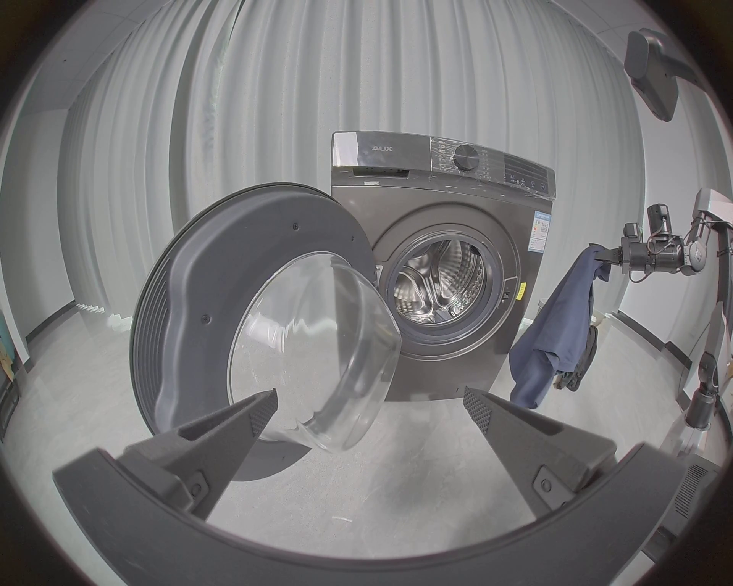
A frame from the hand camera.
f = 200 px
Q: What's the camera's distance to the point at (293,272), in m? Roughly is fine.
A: 0.21 metres
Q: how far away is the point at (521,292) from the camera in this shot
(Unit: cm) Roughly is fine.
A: 50 centimetres
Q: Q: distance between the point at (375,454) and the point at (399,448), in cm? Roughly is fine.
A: 8 centimetres
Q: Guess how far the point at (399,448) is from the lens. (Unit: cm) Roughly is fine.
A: 53 centimetres
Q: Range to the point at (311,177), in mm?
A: 858 millimetres
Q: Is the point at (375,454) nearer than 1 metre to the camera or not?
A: yes
